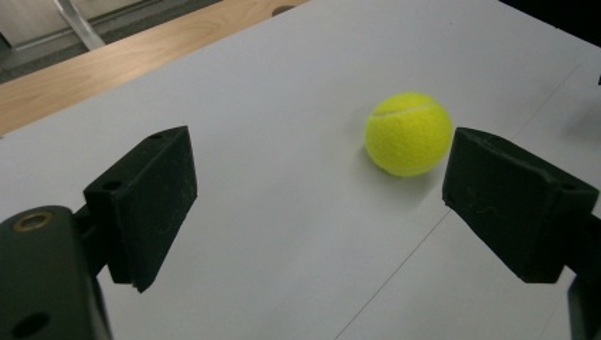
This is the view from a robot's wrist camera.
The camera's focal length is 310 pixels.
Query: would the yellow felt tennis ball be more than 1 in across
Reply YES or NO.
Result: YES
